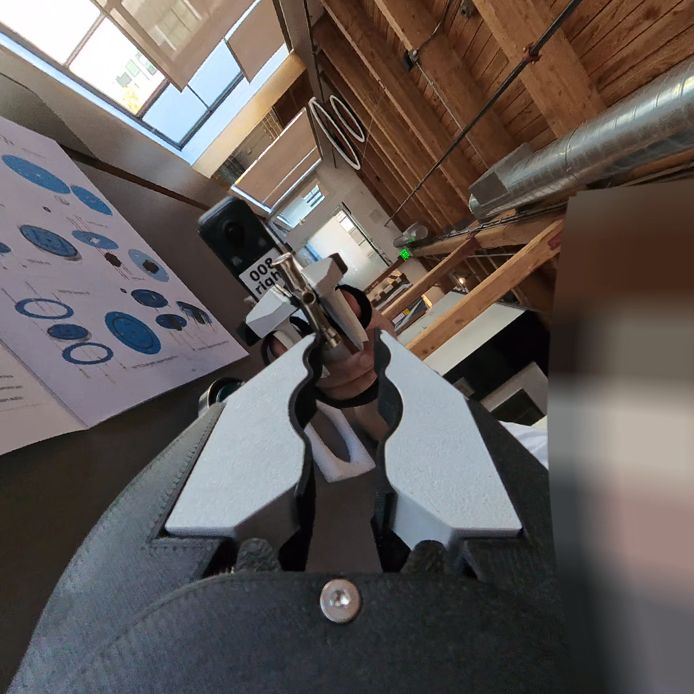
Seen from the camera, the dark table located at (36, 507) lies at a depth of 0.12m.
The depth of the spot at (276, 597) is 0.05m.
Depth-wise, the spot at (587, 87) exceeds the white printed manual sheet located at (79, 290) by 2.30m.
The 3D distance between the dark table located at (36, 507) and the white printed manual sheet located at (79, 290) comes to 0.16m.
